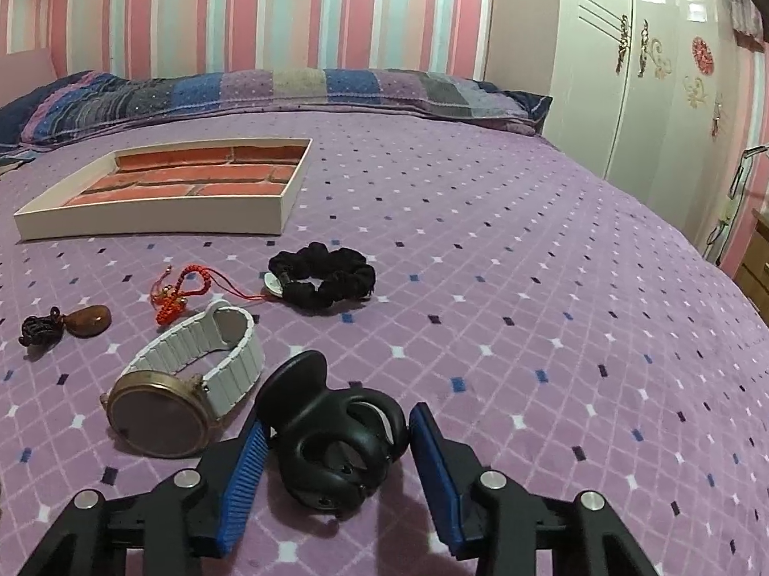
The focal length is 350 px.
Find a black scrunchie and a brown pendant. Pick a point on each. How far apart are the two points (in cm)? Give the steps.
Black scrunchie: at (343, 272), depth ≈ 20.3 cm
Brown pendant: at (90, 321), depth ≈ 17.4 cm
Gap in the image plane ≈ 15.4 cm
Depth gap = 20.3 − 17.4 = 2.9 cm
Distance = √(gap in the image plane² + depth gap²) = √(15.4² + 2.9²) = 15.7 cm
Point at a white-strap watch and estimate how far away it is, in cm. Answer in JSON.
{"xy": [160, 414], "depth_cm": 11.7}
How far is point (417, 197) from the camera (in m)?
0.367
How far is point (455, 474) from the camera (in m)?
0.079
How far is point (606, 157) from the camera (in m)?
1.024
